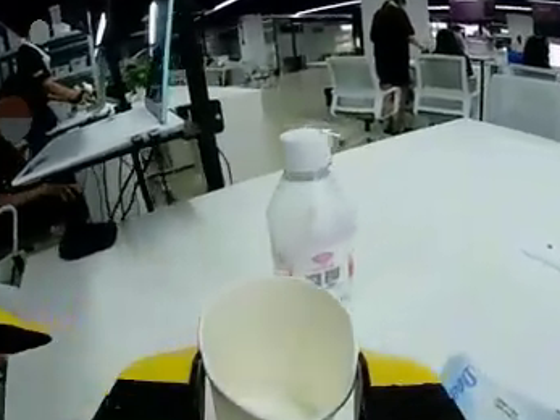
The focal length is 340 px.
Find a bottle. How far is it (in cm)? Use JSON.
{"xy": [312, 218], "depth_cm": 20.6}
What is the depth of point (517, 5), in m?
3.43
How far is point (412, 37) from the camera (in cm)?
284.1
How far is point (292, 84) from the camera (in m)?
4.83
